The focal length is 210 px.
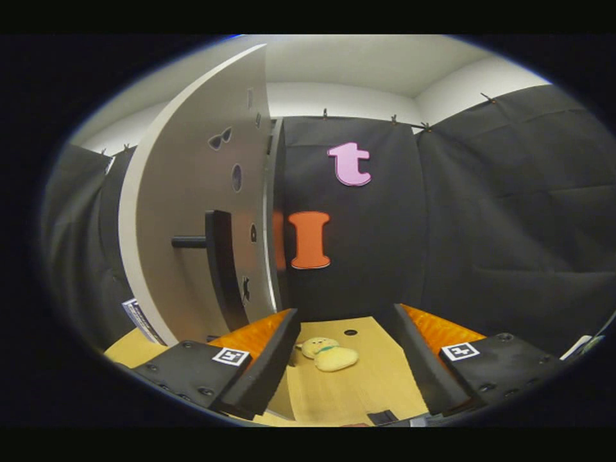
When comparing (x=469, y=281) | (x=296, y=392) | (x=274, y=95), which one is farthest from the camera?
(x=274, y=95)

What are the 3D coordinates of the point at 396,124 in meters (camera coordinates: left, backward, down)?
(-0.479, -0.993, -0.718)

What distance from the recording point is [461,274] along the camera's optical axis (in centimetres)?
74.8

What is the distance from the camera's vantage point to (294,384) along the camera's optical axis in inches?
16.58

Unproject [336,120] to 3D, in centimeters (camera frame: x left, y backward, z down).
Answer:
(-12.8, -99.9, -69.8)

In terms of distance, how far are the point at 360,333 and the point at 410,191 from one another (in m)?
0.809

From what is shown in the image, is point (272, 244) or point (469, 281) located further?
point (469, 281)

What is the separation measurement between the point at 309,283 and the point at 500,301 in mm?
879

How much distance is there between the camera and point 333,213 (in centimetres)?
97.1

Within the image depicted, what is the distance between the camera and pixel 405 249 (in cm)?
95.5

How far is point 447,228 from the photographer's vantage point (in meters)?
0.852

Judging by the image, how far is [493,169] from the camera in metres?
0.599

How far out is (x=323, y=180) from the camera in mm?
974

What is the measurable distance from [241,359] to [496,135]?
43.46 inches

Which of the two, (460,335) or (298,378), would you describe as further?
(298,378)

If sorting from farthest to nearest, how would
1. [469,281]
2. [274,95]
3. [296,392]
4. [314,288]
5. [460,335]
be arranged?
[274,95] → [314,288] → [469,281] → [296,392] → [460,335]

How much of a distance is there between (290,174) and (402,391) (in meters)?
1.053

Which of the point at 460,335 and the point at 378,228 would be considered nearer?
the point at 460,335

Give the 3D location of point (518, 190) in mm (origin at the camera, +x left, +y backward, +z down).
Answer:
(-795, -490, -202)

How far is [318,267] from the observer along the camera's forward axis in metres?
0.974

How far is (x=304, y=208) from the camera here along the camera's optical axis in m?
0.975

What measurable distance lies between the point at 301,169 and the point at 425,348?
993 millimetres

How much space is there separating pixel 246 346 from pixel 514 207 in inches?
37.10
